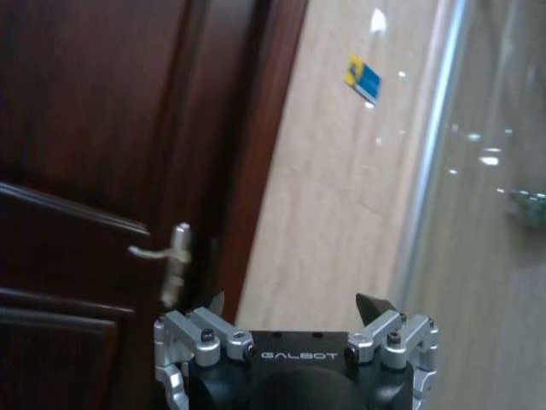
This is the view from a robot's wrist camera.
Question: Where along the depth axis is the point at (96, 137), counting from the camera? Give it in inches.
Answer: Approx. 21 inches

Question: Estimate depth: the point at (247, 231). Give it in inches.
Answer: Approx. 23 inches

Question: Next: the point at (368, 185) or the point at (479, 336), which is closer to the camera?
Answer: The point at (368, 185)

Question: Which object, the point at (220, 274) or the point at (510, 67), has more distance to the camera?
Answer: The point at (510, 67)

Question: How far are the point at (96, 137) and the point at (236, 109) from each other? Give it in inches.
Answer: Approx. 11 inches

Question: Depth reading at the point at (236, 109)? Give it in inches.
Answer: Approx. 26 inches

